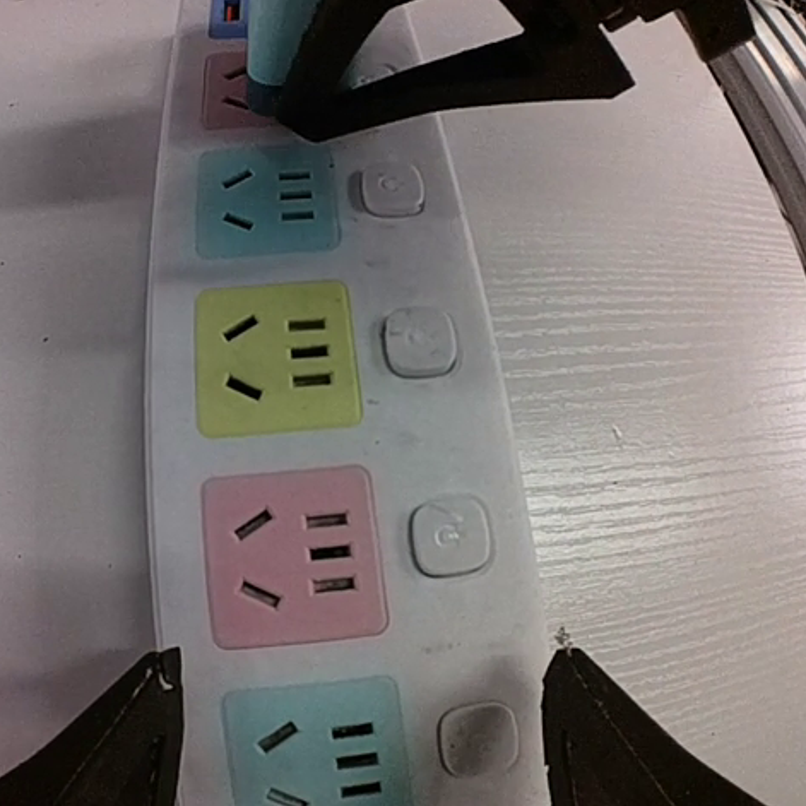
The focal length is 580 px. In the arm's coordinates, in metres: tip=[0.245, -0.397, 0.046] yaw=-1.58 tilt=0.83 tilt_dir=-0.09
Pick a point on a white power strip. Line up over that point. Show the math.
White power strip: pixel (348, 500)
Where the gripper would land: (360, 683)
Gap right in the picture ≈ -0.002 m
Gap up in the picture ≈ 0.035 m
Picture right, in the arm's axes = (cos(yaw), sin(yaw)) = (cos(-1.58), sin(-1.58)) = (-0.009, -1.000)
Picture up, in the arm's axes = (-sin(yaw), cos(yaw)) = (1.000, -0.009)
Move = gap right × picture right + gap up × picture up = -0.002 × (-0.009, -1.000) + 0.035 × (1.000, -0.009) = (0.035, 0.002) m
Target = tip + move = (0.245, -0.397) + (0.035, 0.002) = (0.280, -0.395) m
Length of the move = √(0.035² + 0.002²) = 0.035 m
Lined up to begin with (within 0.02 m)? 0.035 ≥ 0.02, so no
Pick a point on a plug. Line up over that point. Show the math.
Plug: pixel (274, 38)
Where the gripper would land: (360, 683)
Gap right in the picture ≈ -0.022 m
Gap up in the picture ≈ 0.137 m
Picture right, in the arm's axes = (cos(yaw), sin(yaw)) = (cos(-1.58), sin(-1.58)) = (-0.009, -1.000)
Picture up, in the arm's axes = (-sin(yaw), cos(yaw)) = (1.000, -0.009)
Move = gap right × picture right + gap up × picture up = -0.022 × (-0.009, -1.000) + 0.137 × (1.000, -0.009) = (0.137, 0.021) m
Target = tip + move = (0.245, -0.397) + (0.137, 0.021) = (0.382, -0.376) m
Length of the move = √(0.137² + 0.021²) = 0.139 m
Lined up to begin with (within 0.02 m)? 0.139 ≥ 0.02, so no
